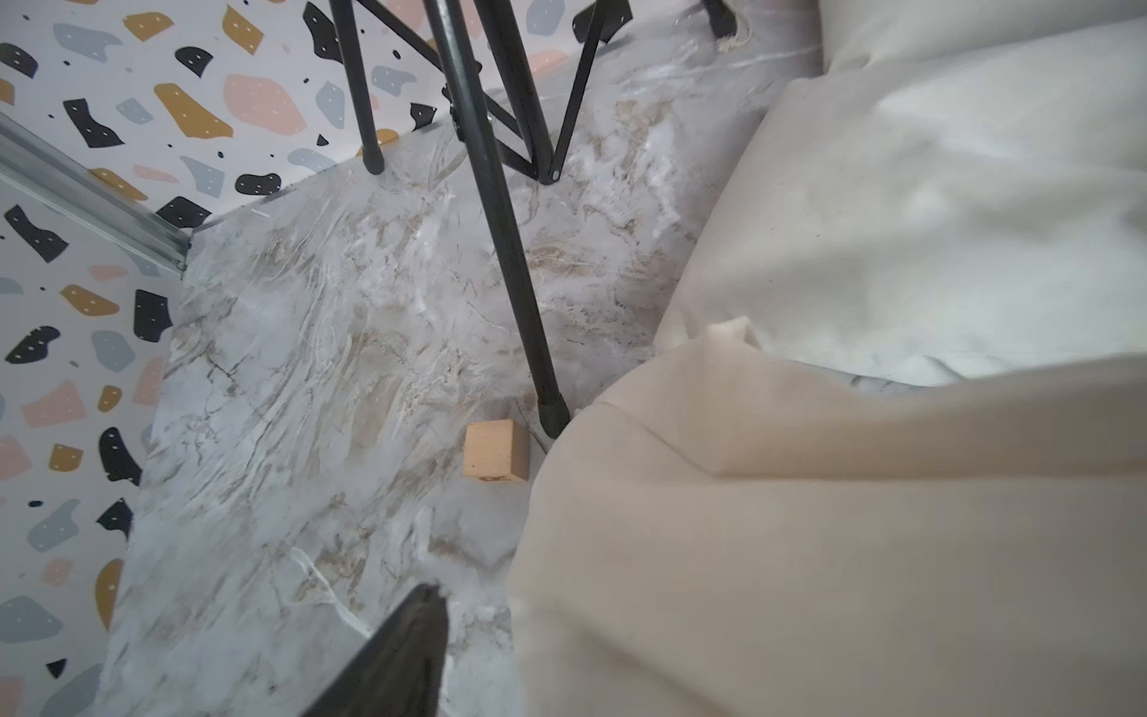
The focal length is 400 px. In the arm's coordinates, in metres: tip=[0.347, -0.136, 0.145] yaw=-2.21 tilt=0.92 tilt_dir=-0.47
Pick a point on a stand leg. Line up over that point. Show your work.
Stand leg: pixel (502, 217)
Where the gripper would land: (623, 582)
Offset right in the picture: about -0.032 m
Offset up in the picture: about 0.135 m
Picture right, in the arm's axes = (cos(yaw), sin(yaw)) = (cos(-2.21), sin(-2.21)) = (-0.597, -0.803)
Picture up, in the arm's axes = (-sin(yaw), cos(yaw)) = (0.803, -0.597)
Move = offset right * picture right + offset up * picture up = -0.032 * (-0.597, -0.803) + 0.135 * (0.803, -0.597) = (0.128, -0.055) m
Goal = tip + move = (0.347, -0.136) + (0.128, -0.055) = (0.475, -0.191) m
Distance to move = sqrt(0.128^2 + (-0.055)^2) = 0.139 m
Already lined up (within 0.02 m)? 0.139 >= 0.02, so no
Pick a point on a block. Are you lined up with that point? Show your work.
Block: pixel (494, 449)
Where the gripper would land: (623, 582)
Offset right in the picture: about -0.066 m
Offset up in the picture: about 0.065 m
Picture right, in the arm's axes = (cos(yaw), sin(yaw)) = (cos(-2.21), sin(-2.21)) = (-0.597, -0.803)
Picture up, in the arm's axes = (-sin(yaw), cos(yaw)) = (0.803, -0.597)
Move = offset right * picture right + offset up * picture up = -0.066 * (-0.597, -0.803) + 0.065 * (0.803, -0.597) = (0.092, 0.014) m
Goal = tip + move = (0.347, -0.136) + (0.092, 0.014) = (0.439, -0.122) m
Distance to move = sqrt(0.092^2 + 0.014^2) = 0.093 m
Lined up (within 0.02 m)? 0.093 >= 0.02, so no
